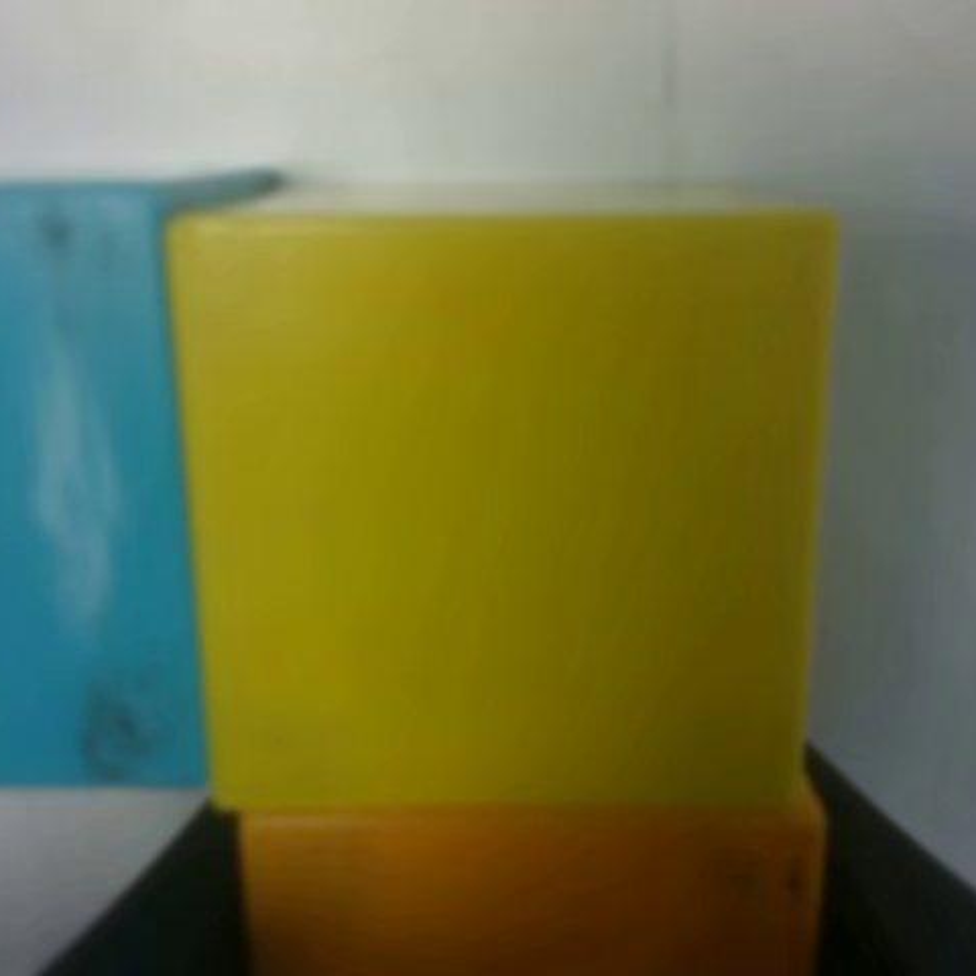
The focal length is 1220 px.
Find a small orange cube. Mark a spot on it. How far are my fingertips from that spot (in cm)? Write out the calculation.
Where the fingertips would meet: pixel (508, 810), depth: about 12.0 cm
Small orange cube: pixel (529, 893), depth: about 8.6 cm
Forward = object depth - fingertip depth = 8.6 - 12.0 = -3.4 cm
Right of the fingertips: about 0.0 cm
Down from the fingertips: about -0.3 cm
Straight-line distance = sqrt(forward^2 + right^2 + down^2) = sqrt((-3.4)^2 + 0.0^2 + (-0.3)^2) = 3.4 cm
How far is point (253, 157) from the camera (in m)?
0.116
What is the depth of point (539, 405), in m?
0.075
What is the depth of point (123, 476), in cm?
8.0
